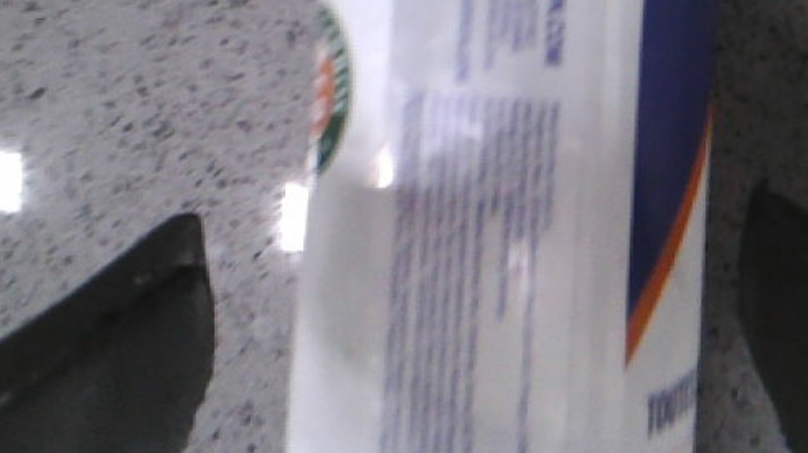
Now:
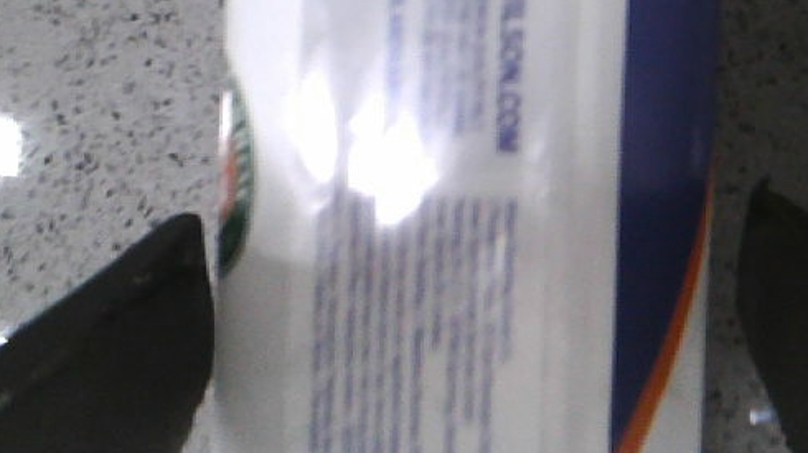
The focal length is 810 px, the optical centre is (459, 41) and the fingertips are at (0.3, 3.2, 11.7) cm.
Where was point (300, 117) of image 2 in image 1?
[394, 37]
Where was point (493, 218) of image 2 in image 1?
[541, 115]
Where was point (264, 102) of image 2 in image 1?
[361, 33]
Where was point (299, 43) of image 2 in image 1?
out of view
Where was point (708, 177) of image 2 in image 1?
[707, 102]
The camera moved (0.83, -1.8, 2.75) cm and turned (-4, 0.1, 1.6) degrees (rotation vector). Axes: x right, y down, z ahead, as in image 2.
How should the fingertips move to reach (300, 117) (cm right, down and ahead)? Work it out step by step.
Same point in image 1: (394, 37)
Lens distortion: small
Corrected for the turn = (394, 37) rotated by (4, -0.1, -1.6) degrees = (392, -18)
Disparity in y = -18 − 117 = -135 px
Pixels from centre = -18 − 41 = -59 px
Depth = (focal length × move down − pixels from centre × move ahead) / disparity = (810 × (-1.8) − (-59) × 2.75) / (-135) = (-1458 − (-162.25)) / (-135) = -1295.75 / (-135) = 9.6 cm
Right of the camera = (x − centre x) × depth / focal length = (300 − 459) × 9.6 / 810 = -1.9 cm
Down from the camera = (y − centre y) × depth / focal length = (117 − 41) × 9.6 / 810 = 0.9 cm
Offset = (right, down, depth) − fingertips = (-1.9, 0.9, 9.6) − (0.3, 3.2, 11.7) = (-2.2, -2.3, -2.1) cm
Between the fingers? no
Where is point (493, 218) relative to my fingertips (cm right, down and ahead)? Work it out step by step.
Same point in image 1: (541, 115)
Lens distortion: small
Corrected for the turn = (541, 115) rotated by (4, -0.1, -1.6) degrees = (540, 56)
Disparity in y = 56 − 218 = -162 px
Pixels from centre = 56 − 41 = 15 px
Depth = (focal length × move down − pixels from centre × move ahead) / disparity = (810 × (-1.8) − 15 × 2.75) / (-162) = (-1458 − 41.25) / (-162) = -1499.25 / (-162) = 9.3 cm
Right of the camera = (x − centre x) × depth / focal length = (493 − 459) × 9.3 / 810 = 0.4 cm
Down from the camera = (y − centre y) × depth / focal length = (218 − 41) × 9.3 / 810 = 2.0 cm
Offset = (right, down, depth) − fingertips = (0.4, 2.0, 9.3) − (0.3, 3.2, 11.7) = (0.1, -1.2, -2.4) cm
Between the fingers? no
